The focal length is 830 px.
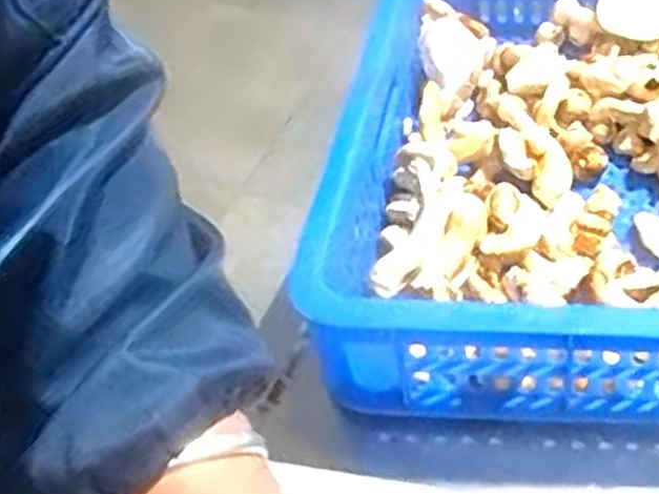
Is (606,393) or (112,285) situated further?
(606,393)

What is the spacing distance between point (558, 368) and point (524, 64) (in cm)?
27.7

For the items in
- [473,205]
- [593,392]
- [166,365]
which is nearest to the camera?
[166,365]

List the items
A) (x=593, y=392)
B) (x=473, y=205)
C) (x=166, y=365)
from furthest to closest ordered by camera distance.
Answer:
(x=473, y=205)
(x=593, y=392)
(x=166, y=365)

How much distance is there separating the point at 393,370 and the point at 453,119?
222 millimetres

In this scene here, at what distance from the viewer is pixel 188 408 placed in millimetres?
342

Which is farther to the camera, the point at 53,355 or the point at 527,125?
the point at 527,125

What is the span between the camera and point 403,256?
0.555 metres

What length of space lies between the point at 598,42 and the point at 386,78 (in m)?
0.210

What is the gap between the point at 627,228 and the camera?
0.575 m

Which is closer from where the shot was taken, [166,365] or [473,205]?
[166,365]

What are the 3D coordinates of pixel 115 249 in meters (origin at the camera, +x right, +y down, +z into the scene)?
(-0.076, 0.000, 0.347)

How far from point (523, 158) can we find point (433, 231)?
90mm

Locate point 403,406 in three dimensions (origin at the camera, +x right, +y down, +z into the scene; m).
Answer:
(0.046, 0.094, 0.512)

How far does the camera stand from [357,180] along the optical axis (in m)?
0.559

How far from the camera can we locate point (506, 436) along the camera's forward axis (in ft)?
1.635

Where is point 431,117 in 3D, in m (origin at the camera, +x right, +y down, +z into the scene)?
(0.076, -0.098, 0.632)

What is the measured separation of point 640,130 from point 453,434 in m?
0.269

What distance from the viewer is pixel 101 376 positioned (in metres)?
0.336

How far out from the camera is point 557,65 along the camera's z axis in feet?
2.078

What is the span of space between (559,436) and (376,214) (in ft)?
0.649

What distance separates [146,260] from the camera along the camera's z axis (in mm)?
356

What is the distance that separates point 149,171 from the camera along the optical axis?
37.2cm
